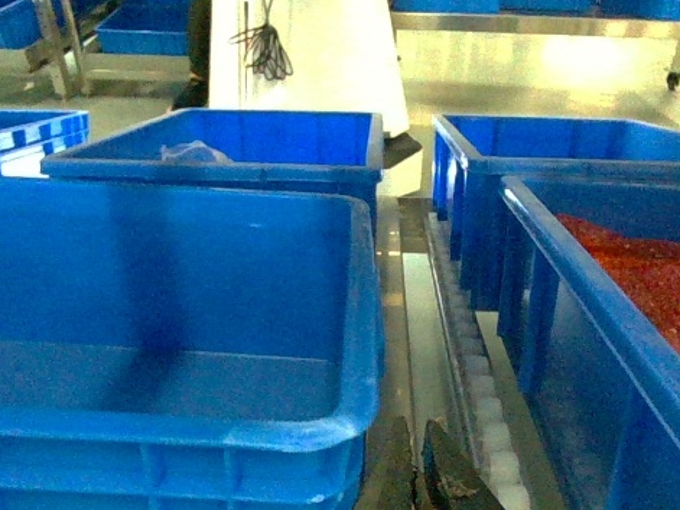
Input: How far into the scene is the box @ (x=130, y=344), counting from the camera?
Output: 21.5 inches.
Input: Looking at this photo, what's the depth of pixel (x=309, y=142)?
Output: 40.4 inches.
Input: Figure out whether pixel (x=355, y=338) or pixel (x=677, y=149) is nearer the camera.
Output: Pixel (x=355, y=338).
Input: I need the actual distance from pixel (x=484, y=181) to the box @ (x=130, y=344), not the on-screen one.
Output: 15.2 inches.
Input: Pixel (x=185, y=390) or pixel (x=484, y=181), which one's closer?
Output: Pixel (x=185, y=390).
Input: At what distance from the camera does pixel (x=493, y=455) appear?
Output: 17.2 inches.
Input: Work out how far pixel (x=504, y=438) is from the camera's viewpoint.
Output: 17.9 inches.
